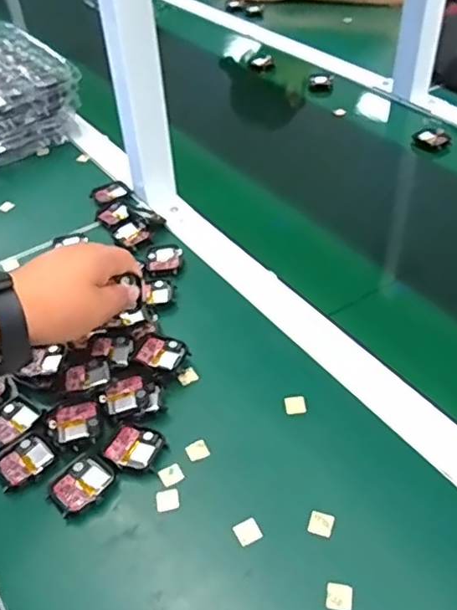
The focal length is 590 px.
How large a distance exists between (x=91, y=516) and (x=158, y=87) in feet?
1.456

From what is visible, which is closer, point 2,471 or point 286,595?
point 286,595

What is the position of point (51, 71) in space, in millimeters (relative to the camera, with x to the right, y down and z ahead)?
(-243, -320, 812)

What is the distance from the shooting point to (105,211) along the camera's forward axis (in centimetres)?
69.0

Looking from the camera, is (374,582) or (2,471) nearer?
(374,582)

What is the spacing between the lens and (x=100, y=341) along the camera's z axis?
52.3 centimetres

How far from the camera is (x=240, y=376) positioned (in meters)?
0.508

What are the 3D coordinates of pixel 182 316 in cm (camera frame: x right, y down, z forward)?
(-4.4, 1.2, 56.6)

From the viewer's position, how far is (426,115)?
2.931 feet

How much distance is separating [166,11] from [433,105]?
2.984 ft

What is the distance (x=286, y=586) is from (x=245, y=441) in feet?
0.376

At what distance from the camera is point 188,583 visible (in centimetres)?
38.4

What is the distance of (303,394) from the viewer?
48.9cm

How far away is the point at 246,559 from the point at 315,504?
0.064m

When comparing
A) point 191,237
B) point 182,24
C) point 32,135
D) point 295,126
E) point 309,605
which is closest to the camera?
point 309,605

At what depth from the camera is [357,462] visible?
1.439 feet

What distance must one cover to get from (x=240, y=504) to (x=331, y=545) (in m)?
0.069

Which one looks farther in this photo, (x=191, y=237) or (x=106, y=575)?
(x=191, y=237)

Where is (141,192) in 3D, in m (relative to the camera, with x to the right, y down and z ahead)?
(-0.106, -0.137, 0.717)

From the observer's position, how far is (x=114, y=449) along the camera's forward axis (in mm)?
453

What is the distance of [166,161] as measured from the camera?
68.7 cm

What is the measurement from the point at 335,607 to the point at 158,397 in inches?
8.18

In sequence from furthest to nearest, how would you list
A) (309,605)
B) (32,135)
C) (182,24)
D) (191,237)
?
(182,24) → (32,135) → (191,237) → (309,605)
